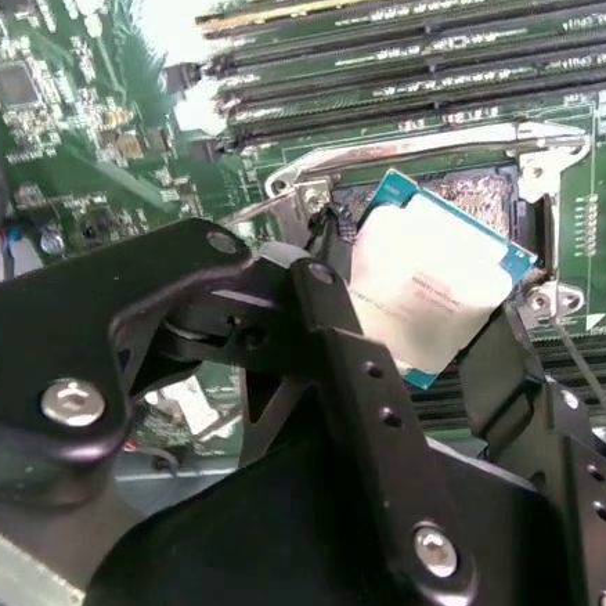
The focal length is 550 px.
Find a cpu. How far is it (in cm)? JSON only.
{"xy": [428, 288], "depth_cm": 15.1}
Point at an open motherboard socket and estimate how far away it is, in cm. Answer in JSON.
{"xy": [479, 190], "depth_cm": 17.5}
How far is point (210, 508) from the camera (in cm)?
6.4
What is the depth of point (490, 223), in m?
0.181
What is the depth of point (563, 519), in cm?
8.3
